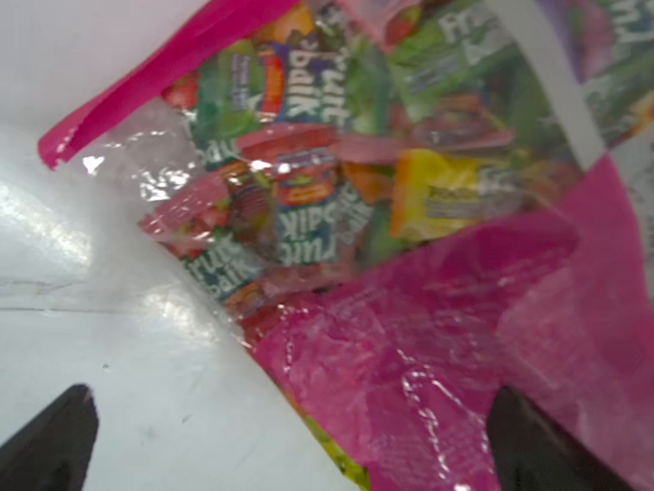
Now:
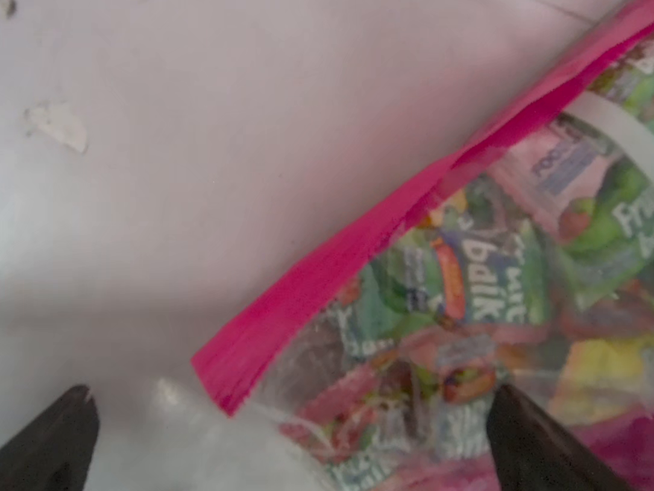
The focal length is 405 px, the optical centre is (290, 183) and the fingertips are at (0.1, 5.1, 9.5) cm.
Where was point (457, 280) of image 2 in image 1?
[278, 83]
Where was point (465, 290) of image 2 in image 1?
[283, 91]
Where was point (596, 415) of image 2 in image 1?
[437, 232]
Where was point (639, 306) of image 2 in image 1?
[478, 123]
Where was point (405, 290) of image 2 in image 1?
[231, 92]
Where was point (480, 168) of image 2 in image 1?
out of view
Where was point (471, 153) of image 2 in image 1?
out of view
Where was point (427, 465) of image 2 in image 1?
[278, 272]
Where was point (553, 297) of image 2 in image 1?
[386, 110]
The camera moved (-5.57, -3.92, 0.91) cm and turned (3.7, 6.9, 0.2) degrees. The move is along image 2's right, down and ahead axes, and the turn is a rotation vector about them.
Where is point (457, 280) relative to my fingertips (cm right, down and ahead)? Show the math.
Match in image 1: (278, 83)
Lens distortion: small
Corrected for the turn = (278, 83) rotated by (-3.7, -6.9, -0.2) degrees = (229, 110)
Shift in x = 229 - 457 = -228 px
Pixels from centre = 229 - 290 = -61 px
Depth = (focal length · move right - pixels from centre · move ahead) / shift = (405 · (-5.57) - (-61) · 0.91) / (-228) = (-2255.85 - (-55.51)) / (-228) = -2200.34 / (-228) = 9.7 cm
Right of the camera = (x - centre x) · depth / focal length = (457 - 290) · 9.7 / 405 = 4.0 cm
Down from the camera = (y - centre y) · depth / focal length = (280 - 183) · 9.7 / 405 = 2.3 cm
From the fingertips = (right, down, depth) - fingertips = (4.0, 2.3, 9.7) - (0.1, 5.1, 9.5) = (3.9, -2.8, 0.2) cm
Between the fingers? no
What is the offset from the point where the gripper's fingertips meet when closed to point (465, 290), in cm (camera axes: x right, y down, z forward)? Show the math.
Match in image 1: (283, 91)
Lens distortion: small
Corrected for the turn = (283, 91) rotated by (-3.7, -6.9, -0.2) degrees = (234, 118)
Shift in x = 234 - 465 = -231 px
Pixels from centre = 234 - 290 = -56 px
Depth = (focal length · move right - pixels from centre · move ahead) / shift = (405 · (-5.57) - (-56) · 0.91) / (-231) = (-2255.85 - (-50.96)) / (-231) = -2204.89 / (-231) = 9.5 cm
Right of the camera = (x - centre x) · depth / focal length = (465 - 290) · 9.5 / 405 = 4.1 cm
Down from the camera = (y - centre y) · depth / focal length = (290 - 183) · 9.5 / 405 = 2.5 cm
From the fingertips = (right, down, depth) - fingertips = (4.1, 2.5, 9.5) - (0.1, 5.1, 9.5) = (4.0, -2.6, 0.0) cm
Between the fingers? no
